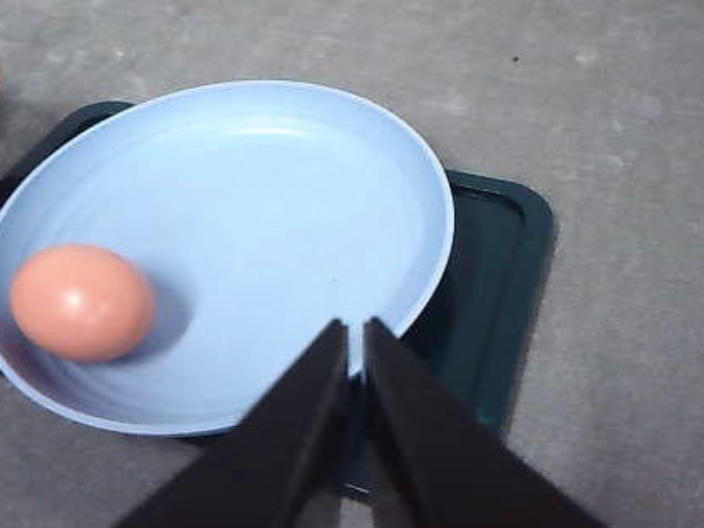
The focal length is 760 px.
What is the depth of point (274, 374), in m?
0.29
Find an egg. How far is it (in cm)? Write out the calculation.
Pixel: (82, 302)
Opposite edges: (10, 302), (155, 302)
Size in the image = 155 − 10 = 145 px
True size ≈ 5.3 cm
Depth = focal length × true size ÷ size in the image = 760 × 5.3 ÷ 145 = 27.8 cm
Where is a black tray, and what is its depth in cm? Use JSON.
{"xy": [470, 332], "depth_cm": 30.9}
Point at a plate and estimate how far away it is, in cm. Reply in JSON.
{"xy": [280, 207], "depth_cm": 36.1}
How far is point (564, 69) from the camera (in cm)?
44.5
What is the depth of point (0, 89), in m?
0.47
